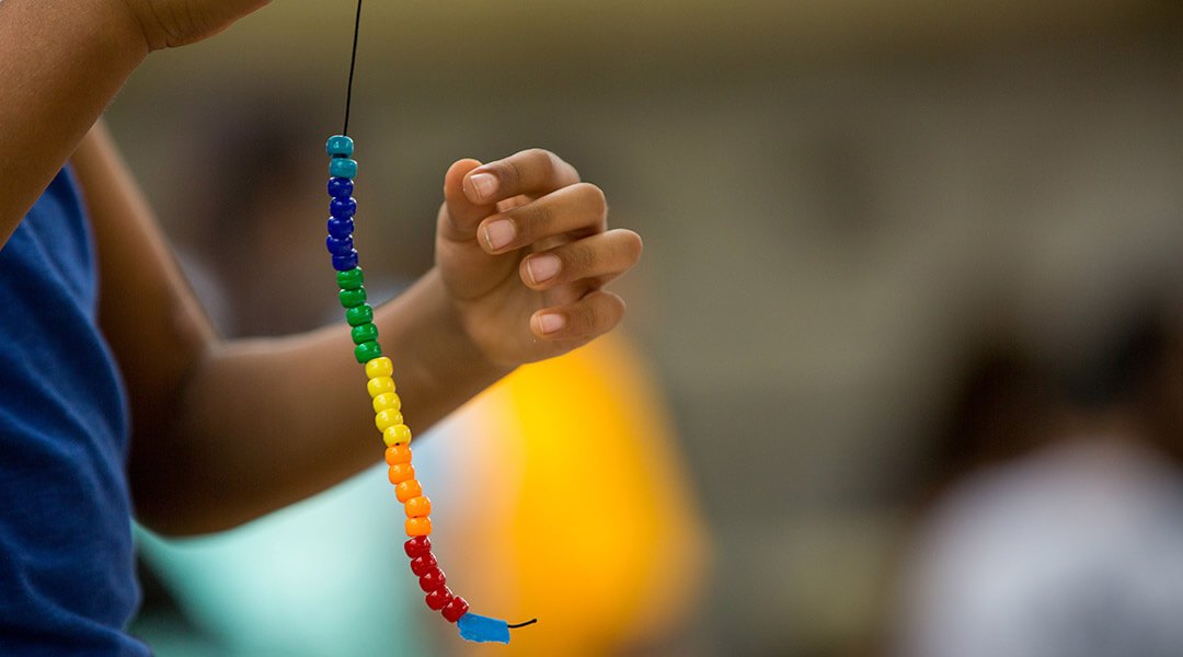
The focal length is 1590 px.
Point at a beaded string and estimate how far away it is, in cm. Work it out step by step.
Pixel: (389, 403)
Edge pixels: (329, 137), (463, 637)
Span in the image = √((463 − 329)² + (637 − 137)²) = 518 px
Actual span ≈ 17.0 cm
Distance from the camera = focal length × actual span ÷ span in the image = 1590 × 17.0 ÷ 518 = 52.2 cm
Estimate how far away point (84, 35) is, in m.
0.414
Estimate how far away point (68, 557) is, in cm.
49.2
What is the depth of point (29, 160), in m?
0.409
